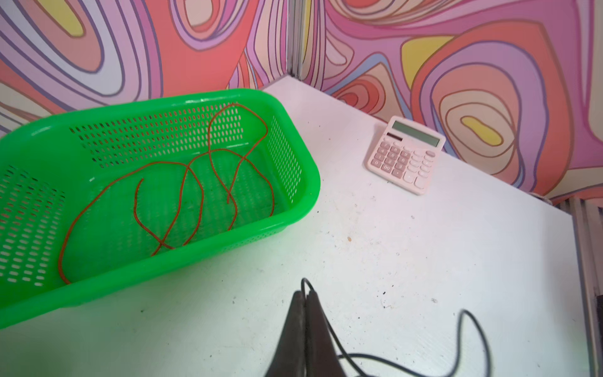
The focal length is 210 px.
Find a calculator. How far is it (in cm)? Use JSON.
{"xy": [403, 159], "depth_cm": 42.3}
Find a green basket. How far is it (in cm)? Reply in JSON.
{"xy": [66, 155], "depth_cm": 30.9}
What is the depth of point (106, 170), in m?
0.353
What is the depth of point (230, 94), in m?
0.369
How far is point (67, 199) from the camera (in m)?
0.307
